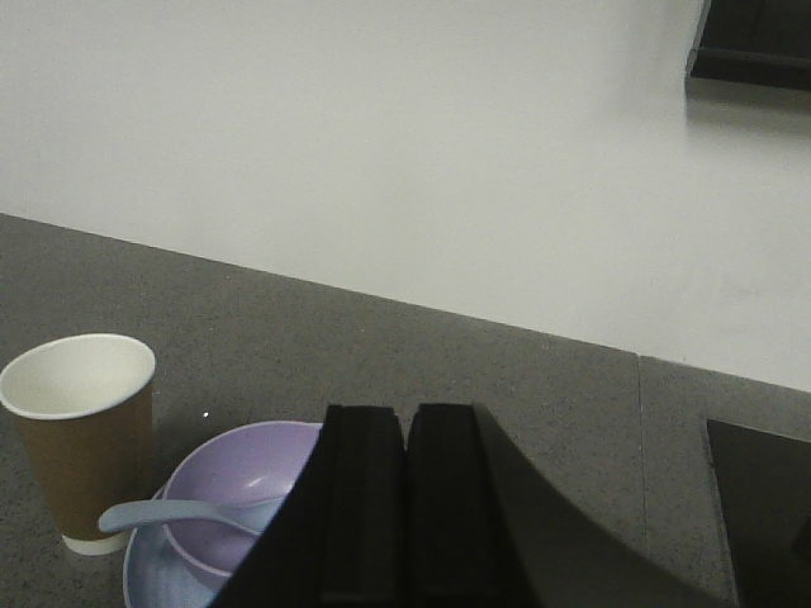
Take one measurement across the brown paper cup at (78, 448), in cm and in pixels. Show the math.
Physical size ≈ 14.4 cm
Opposite edges: (78, 336), (78, 551)
Size in pixels = 551 − 336 = 215 px
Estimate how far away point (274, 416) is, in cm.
56.6
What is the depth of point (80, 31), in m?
0.764
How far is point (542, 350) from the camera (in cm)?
69.9
